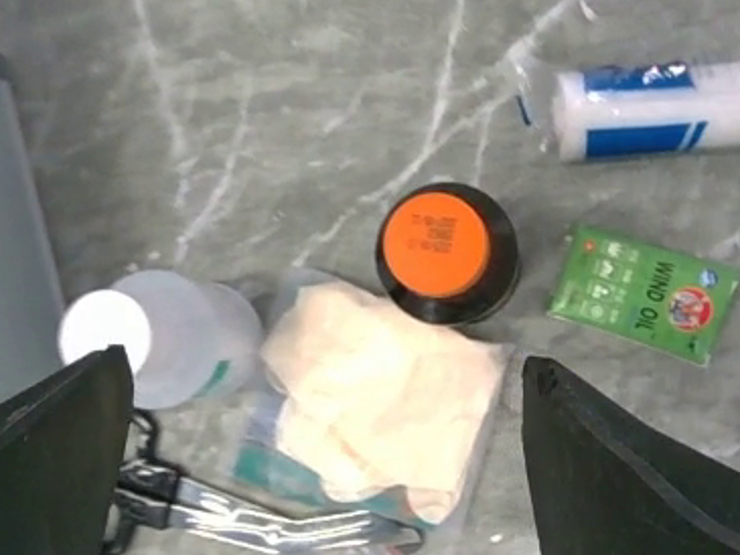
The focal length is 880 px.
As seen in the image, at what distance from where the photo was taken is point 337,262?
1.140 ft

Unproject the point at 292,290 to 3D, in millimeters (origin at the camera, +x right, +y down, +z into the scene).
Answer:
(-31, 5, 350)

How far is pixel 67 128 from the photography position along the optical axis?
14.58 inches

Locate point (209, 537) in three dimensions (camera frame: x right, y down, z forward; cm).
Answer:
(-6.4, 10.4, 35.0)

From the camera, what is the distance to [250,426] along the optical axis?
1.142ft

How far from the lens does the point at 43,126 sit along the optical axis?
0.372 m

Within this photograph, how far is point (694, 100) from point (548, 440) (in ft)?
0.693

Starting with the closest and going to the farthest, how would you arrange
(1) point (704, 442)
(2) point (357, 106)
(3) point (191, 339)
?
1. (3) point (191, 339)
2. (1) point (704, 442)
3. (2) point (357, 106)

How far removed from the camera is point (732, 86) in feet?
0.978

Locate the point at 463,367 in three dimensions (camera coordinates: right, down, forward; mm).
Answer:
(34, 33, 321)

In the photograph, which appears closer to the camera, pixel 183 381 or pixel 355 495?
pixel 183 381

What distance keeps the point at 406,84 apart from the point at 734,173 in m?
0.127

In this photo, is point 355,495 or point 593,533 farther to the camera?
point 355,495

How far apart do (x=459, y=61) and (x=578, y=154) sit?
0.063 meters

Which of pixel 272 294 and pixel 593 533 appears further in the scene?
pixel 272 294

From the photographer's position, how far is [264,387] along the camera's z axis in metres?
0.348

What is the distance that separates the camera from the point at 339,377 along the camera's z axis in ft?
1.088

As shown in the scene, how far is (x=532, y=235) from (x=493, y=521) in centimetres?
10.8

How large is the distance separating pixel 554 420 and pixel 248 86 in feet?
0.875

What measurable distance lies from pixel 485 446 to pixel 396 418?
0.037 m

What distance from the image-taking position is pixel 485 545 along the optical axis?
1.090ft

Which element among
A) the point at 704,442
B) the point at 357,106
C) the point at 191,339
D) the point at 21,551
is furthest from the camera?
the point at 357,106

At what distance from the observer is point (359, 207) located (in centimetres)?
34.7
